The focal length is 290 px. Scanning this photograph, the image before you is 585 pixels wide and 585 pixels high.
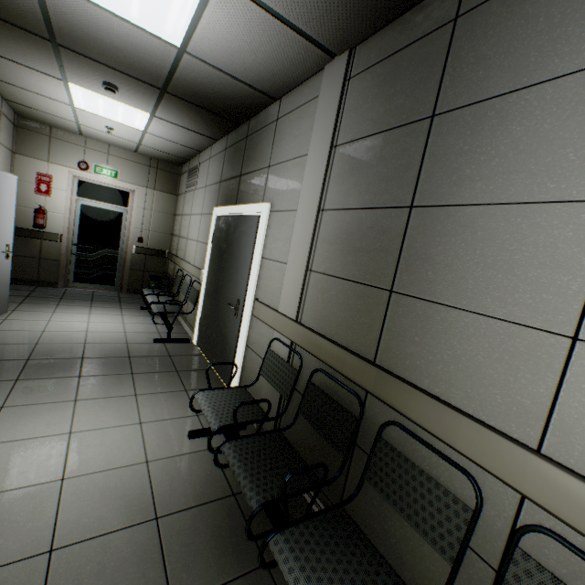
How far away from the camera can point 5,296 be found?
14.2 feet

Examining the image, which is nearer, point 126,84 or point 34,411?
point 34,411

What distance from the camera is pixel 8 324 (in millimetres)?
4086

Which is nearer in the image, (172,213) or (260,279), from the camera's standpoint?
(260,279)

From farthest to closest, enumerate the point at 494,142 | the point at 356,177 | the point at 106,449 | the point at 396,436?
the point at 106,449, the point at 356,177, the point at 396,436, the point at 494,142

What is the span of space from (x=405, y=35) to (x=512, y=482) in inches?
94.7

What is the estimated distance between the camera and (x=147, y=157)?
22.5ft

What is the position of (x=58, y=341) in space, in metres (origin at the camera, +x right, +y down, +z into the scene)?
(-3.11, 0.65, 3.88)

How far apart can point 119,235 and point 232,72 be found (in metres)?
5.61

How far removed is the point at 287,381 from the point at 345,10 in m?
2.59

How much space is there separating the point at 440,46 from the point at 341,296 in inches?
59.7

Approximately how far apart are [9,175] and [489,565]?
6.11 metres

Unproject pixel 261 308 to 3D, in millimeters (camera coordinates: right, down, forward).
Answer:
(-306, 160, 2926)

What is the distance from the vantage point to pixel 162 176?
711cm

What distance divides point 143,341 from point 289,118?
366cm

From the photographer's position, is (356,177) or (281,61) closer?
(356,177)

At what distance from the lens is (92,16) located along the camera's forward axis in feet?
7.82

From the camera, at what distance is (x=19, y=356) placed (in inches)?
130

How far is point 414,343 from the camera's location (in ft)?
5.10

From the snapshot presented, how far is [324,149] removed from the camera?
2332 mm

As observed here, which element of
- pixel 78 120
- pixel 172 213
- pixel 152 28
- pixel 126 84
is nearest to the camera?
pixel 152 28

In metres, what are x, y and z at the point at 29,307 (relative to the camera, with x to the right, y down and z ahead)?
(-4.42, 0.25, 4.92)

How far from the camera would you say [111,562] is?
1504 millimetres
